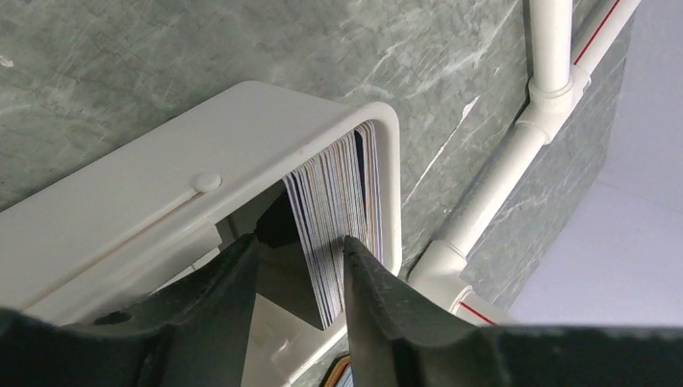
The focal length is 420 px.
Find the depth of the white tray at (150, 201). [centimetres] about 10.8 cm
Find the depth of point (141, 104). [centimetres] about 13.2 cm
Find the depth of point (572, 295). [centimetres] about 80.9 cm
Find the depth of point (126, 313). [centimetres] about 7.5 cm
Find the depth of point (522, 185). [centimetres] about 48.3 cm
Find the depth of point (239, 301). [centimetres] about 11.0 cm
